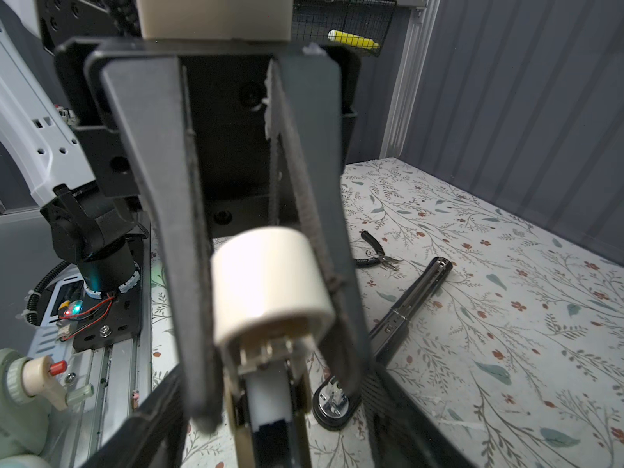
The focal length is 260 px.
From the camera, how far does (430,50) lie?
2.401 ft

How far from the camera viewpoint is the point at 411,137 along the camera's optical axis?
846mm

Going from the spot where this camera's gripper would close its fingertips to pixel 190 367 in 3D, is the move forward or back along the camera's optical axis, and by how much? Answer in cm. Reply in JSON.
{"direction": "back", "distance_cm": 5.6}

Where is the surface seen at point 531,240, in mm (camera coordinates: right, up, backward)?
(395, -9, -536)

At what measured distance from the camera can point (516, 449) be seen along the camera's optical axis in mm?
262

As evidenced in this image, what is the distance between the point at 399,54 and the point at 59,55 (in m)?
0.859

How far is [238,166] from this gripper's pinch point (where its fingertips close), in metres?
0.075

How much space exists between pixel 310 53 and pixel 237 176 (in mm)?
49

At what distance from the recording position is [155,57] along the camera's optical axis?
0.064m

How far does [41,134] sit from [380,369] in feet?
1.158

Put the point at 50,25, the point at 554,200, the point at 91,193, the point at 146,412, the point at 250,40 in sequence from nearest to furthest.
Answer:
the point at 146,412 < the point at 250,40 < the point at 50,25 < the point at 91,193 < the point at 554,200

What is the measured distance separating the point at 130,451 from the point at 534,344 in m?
0.433

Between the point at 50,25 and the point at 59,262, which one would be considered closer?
the point at 50,25

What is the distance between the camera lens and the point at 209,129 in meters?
0.086

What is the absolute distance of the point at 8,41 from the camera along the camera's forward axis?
21.7cm

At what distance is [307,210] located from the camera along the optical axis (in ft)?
0.188

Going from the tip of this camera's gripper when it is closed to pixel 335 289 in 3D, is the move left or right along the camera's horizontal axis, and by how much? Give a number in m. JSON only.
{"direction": "right", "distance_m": 0.018}

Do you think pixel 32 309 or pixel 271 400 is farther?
pixel 32 309

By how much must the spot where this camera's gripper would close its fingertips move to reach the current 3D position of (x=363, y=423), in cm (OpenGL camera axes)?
(6.0, -11.9, -16.5)

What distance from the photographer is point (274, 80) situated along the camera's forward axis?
74mm

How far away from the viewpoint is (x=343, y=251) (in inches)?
2.06

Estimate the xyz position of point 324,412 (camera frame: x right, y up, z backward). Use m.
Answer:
(0.010, -0.156, -0.252)

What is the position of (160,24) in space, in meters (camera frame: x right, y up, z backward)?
(-0.047, 0.062, -0.075)

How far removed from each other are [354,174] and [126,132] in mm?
706

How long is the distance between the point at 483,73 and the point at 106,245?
0.809m

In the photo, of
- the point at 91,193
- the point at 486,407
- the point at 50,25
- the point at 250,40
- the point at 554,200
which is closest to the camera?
the point at 250,40

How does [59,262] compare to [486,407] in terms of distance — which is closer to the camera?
[486,407]
